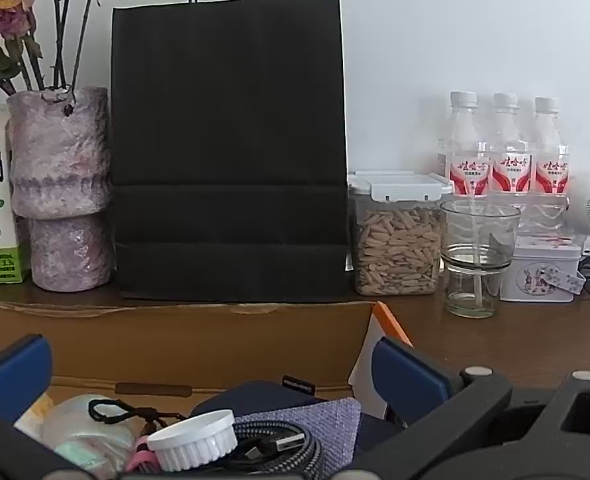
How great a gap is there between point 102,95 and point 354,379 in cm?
41.4

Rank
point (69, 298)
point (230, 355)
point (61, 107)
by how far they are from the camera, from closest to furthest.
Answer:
point (230, 355) < point (61, 107) < point (69, 298)

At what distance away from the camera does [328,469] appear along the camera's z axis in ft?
0.628

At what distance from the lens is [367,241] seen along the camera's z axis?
1.727 ft

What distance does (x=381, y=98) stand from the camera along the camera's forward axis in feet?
1.944

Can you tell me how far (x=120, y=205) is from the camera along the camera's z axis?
1.677ft

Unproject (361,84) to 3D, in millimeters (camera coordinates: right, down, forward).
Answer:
(86, -190, 587)

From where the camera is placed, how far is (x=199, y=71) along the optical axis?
1.604 ft

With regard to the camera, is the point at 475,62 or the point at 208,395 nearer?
the point at 208,395

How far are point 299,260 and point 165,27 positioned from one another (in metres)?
0.289

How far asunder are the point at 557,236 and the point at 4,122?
2.267 ft

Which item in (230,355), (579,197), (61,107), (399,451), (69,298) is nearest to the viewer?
(399,451)

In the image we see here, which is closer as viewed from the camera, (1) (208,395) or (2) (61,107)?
(1) (208,395)

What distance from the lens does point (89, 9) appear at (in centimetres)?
54.8

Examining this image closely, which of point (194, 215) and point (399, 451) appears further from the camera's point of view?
point (194, 215)

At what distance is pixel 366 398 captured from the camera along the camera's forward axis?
321mm

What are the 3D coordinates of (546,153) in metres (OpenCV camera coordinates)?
(0.327, -0.105, 0.567)

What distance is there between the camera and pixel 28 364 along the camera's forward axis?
10.5 centimetres

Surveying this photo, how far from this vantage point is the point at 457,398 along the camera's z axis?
82mm

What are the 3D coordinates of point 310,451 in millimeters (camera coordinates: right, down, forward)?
(9, 87, 192)

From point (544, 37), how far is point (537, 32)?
0.043ft

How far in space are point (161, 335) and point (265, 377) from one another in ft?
0.266

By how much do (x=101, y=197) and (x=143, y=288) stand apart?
0.116m
